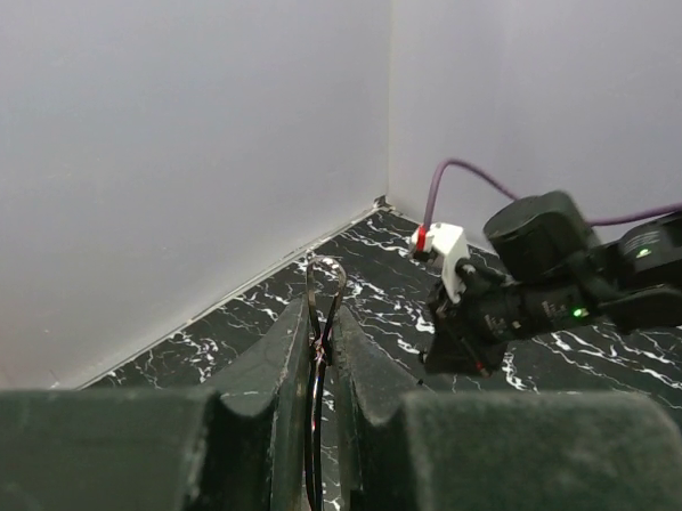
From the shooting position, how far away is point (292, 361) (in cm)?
9.4

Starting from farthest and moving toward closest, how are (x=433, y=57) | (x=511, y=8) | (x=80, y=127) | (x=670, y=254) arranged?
(x=433, y=57) > (x=511, y=8) > (x=80, y=127) > (x=670, y=254)

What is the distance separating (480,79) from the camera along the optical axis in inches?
29.72

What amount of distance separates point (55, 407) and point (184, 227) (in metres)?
0.705

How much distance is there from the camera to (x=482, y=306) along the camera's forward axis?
0.423 metres

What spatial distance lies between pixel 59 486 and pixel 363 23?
0.882m

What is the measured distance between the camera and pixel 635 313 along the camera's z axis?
33.7cm

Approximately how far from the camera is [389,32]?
33.36 inches

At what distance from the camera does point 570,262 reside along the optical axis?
36.0 cm

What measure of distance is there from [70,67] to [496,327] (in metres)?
0.557

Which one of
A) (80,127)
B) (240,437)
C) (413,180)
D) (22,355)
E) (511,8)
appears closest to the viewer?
(240,437)

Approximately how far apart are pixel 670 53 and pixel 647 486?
2.334 feet

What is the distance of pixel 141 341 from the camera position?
689 millimetres

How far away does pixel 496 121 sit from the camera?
0.768 meters

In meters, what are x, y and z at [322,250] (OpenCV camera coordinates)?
(-0.037, -0.010, 0.878)

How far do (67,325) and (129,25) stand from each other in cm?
41.0

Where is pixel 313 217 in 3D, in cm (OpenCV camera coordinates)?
(-5.7, -7.7, 90.5)

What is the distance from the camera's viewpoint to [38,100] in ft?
1.652

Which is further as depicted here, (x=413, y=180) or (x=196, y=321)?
(x=413, y=180)

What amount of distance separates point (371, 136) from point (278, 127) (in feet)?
0.796

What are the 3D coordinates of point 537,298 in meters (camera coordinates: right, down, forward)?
(0.169, 0.037, 0.390)

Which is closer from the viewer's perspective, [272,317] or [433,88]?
[272,317]

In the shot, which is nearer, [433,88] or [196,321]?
[196,321]
